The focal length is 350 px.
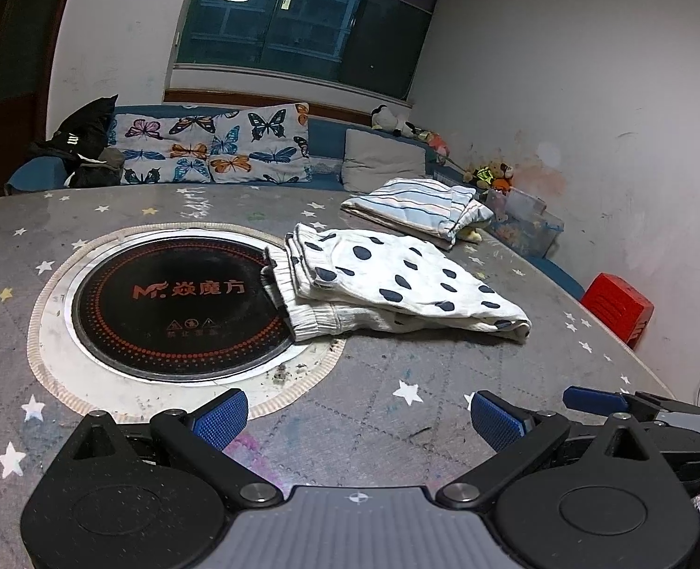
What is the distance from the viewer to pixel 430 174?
234.2cm

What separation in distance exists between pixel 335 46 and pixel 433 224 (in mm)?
2730

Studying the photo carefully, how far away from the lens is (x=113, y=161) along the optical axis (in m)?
1.238

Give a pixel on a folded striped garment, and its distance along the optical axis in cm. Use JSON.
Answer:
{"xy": [419, 204], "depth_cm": 58.3}

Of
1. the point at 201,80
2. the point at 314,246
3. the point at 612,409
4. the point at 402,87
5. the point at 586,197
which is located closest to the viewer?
the point at 612,409

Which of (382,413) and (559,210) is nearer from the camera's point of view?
(382,413)

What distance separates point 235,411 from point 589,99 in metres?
2.241

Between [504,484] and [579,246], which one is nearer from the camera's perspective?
[504,484]

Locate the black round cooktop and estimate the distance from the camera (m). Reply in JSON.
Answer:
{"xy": [180, 298], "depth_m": 0.294}

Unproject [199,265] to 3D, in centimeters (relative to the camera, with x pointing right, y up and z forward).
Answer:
(-16.0, 2.2, 34.7)

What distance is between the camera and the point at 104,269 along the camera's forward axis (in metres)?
0.297

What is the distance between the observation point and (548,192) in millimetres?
1789

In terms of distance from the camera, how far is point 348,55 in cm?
253.4

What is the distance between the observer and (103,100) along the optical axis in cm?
131.7

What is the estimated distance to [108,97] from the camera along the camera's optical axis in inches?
52.65

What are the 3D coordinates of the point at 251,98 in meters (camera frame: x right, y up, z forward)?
(-0.677, 1.286, 2.081)

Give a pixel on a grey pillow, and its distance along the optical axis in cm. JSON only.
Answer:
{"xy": [381, 157], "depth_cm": 212.4}

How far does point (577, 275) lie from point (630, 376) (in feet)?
5.136

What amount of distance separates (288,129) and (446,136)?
134.0cm

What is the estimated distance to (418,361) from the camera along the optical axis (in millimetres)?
293

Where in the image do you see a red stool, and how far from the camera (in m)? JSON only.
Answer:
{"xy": [617, 307], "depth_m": 1.139}
